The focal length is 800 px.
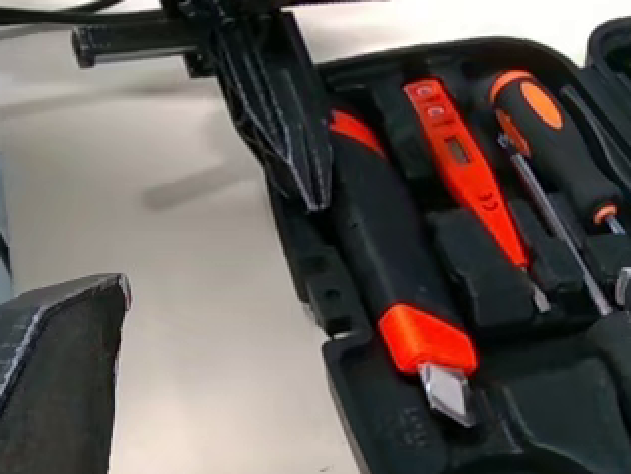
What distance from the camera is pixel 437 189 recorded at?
1.002 ft

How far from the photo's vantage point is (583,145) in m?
0.309

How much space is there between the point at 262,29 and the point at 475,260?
0.110 meters

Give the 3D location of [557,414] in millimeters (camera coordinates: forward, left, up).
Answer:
(230, -71, -52)

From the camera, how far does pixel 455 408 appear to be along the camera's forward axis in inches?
9.01

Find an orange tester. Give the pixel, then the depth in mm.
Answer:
(463,167), 304 mm

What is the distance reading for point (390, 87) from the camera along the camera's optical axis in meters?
0.334

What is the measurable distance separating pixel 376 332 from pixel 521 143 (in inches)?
4.47

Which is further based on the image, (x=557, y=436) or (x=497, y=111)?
(x=497, y=111)

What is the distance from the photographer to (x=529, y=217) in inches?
11.34

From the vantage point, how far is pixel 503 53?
13.66 inches

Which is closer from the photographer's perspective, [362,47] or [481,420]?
[481,420]

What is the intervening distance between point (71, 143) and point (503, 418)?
20.8cm

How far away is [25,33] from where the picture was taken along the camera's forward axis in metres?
0.390

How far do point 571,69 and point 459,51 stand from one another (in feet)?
0.157

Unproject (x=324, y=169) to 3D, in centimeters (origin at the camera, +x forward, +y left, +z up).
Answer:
(27.8, -0.3, 2.3)

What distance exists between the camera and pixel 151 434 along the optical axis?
0.241m

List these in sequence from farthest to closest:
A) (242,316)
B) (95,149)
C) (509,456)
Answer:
1. (95,149)
2. (242,316)
3. (509,456)
